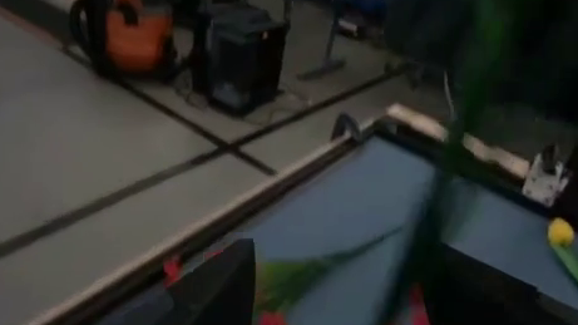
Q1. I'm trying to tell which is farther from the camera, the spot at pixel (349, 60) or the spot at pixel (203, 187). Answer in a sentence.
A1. It's the spot at pixel (349, 60).

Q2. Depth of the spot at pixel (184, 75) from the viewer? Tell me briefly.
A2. Maybe 2.97 meters.

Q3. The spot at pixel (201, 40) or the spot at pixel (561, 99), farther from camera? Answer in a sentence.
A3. The farther one is the spot at pixel (201, 40).

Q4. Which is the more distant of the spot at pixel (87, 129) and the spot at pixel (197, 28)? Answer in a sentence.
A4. It's the spot at pixel (197, 28).

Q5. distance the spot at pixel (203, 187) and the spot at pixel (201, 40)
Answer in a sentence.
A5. It's about 1.13 meters.

